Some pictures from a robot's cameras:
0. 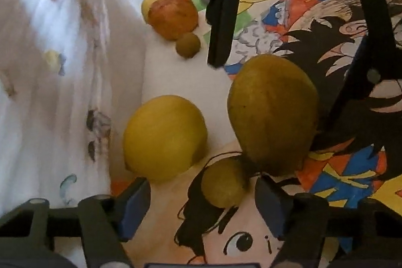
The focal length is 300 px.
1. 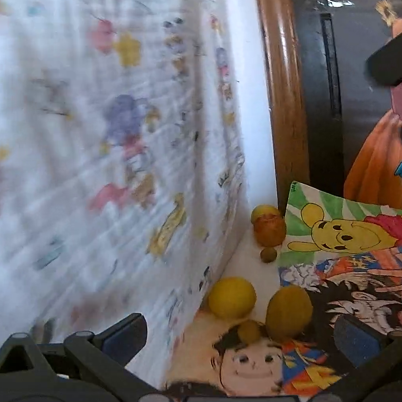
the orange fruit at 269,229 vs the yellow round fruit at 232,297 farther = orange fruit
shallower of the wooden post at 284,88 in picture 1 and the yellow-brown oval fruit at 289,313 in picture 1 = yellow-brown oval fruit
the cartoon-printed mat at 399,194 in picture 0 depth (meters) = 0.117
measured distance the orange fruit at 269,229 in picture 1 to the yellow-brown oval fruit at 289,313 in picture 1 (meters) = 0.254
